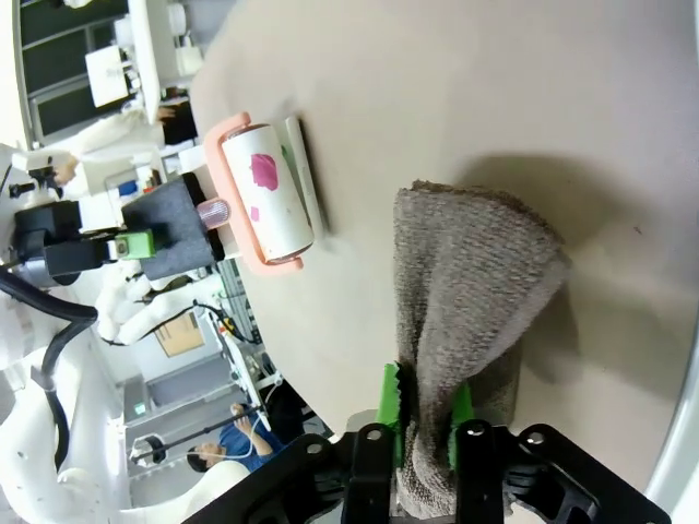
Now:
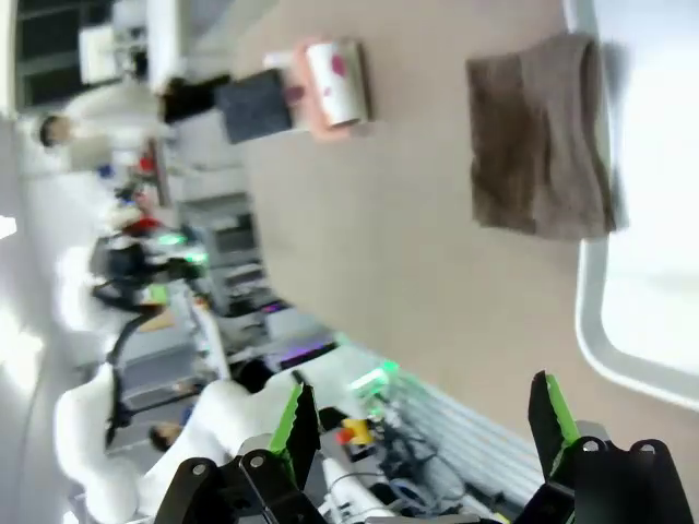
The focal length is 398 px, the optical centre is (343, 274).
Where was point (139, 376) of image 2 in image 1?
[180, 387]
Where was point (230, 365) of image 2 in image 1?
[260, 390]
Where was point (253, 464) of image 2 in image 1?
on the gripper
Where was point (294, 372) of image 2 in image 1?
hidden
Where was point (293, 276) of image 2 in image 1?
[288, 364]
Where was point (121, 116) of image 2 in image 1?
[124, 145]
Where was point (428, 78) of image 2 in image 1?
[398, 199]
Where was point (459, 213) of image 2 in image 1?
hidden
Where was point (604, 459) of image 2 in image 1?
on the gripper
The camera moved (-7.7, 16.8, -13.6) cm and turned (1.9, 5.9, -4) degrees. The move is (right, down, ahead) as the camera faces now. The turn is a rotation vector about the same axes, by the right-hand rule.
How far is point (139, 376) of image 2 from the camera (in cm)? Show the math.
Same point in image 1: (180, 387)
Lens distortion: too large to triangulate
Estimated depth ≈ 443.5 cm
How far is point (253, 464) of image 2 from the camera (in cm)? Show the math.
Same point in image 1: it moves with the camera, so can't triangulate
Estimated depth ≈ 9.5 cm
